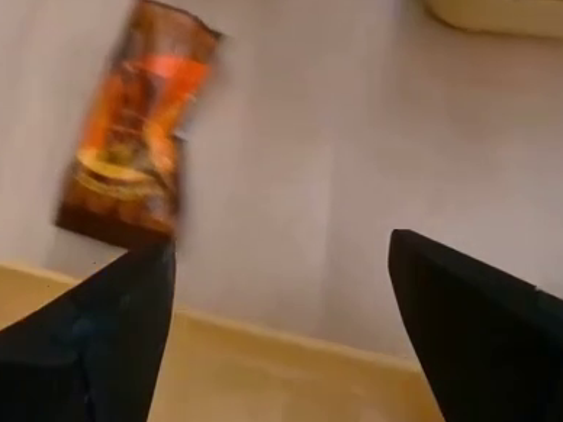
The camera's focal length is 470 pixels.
**As seen from the camera, a string stretched from the orange-brown packet at pixel [135, 121] to the gripper would run in which direction, right or left?**
right

**If the left side of the image is trimmed away right up to the gripper, is the orange-brown packet at pixel [135, 121] removed?**
yes

